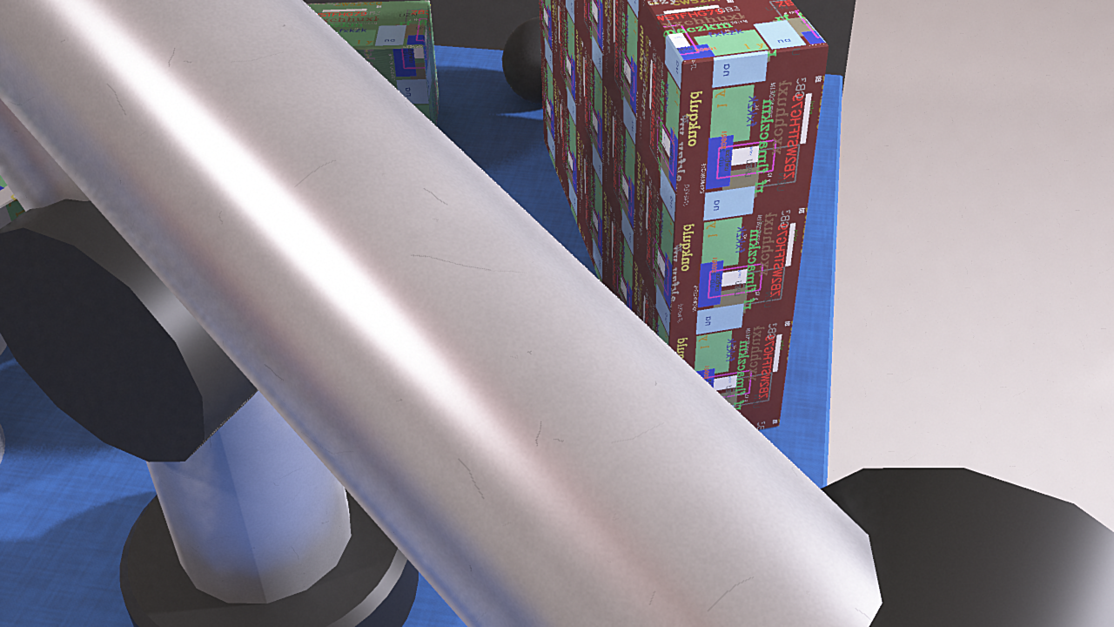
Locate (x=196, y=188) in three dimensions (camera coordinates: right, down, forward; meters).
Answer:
(-0.072, -0.025, 0.246)

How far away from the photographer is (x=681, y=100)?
45.7 centimetres

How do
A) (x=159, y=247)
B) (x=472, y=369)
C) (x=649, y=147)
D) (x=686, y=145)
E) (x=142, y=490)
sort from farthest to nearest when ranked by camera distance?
1. (x=142, y=490)
2. (x=649, y=147)
3. (x=686, y=145)
4. (x=159, y=247)
5. (x=472, y=369)

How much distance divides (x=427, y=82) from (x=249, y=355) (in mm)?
524

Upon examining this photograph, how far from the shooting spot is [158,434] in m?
0.38

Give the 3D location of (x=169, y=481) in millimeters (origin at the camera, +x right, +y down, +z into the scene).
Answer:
(-136, 59, 431)

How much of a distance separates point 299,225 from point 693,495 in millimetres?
91

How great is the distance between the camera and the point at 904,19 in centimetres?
268.3

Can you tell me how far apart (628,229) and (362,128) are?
0.34 metres

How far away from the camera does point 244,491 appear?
428mm

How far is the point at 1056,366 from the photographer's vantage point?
181.5 cm

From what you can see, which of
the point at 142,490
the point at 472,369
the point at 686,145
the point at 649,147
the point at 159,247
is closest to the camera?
the point at 472,369

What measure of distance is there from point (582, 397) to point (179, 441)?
20.2 cm

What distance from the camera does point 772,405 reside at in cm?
57.1

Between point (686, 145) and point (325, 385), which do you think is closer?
point (325, 385)

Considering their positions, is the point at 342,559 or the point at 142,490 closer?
the point at 342,559

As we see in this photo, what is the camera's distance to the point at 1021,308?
6.294 feet

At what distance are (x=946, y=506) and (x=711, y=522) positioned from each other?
0.148 ft

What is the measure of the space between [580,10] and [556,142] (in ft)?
0.45

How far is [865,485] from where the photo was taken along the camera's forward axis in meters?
0.24

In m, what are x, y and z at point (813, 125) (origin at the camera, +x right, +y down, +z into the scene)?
(0.099, -0.073, 0.477)

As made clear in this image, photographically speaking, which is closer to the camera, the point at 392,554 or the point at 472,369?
the point at 472,369

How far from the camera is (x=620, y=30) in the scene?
0.54 metres
